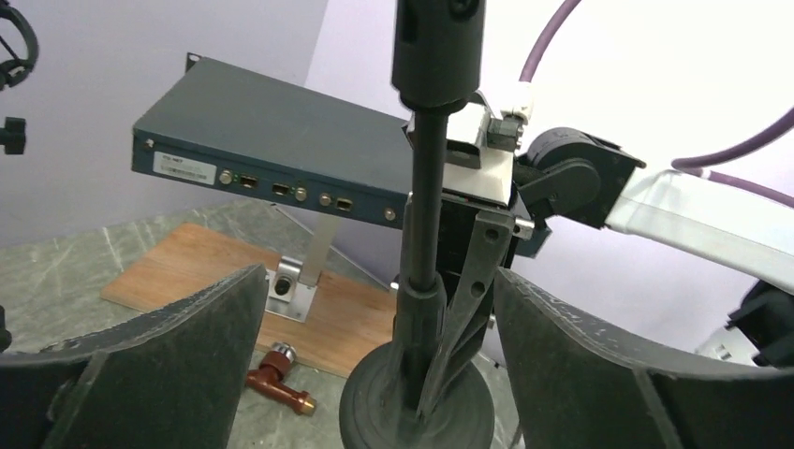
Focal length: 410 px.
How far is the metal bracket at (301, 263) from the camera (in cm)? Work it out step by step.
Real size: about 6.5 cm
Edge pixels: (282, 257), (321, 270)
Size in the image = sqrt((321 - 282)^2 + (270 - 257)^2) = 41 px
Depth = focal length * real size / size in the image = 410 * 6.5 / 41 = 65.0 cm
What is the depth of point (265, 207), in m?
0.901
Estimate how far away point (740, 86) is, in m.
0.527
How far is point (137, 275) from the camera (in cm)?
58.6
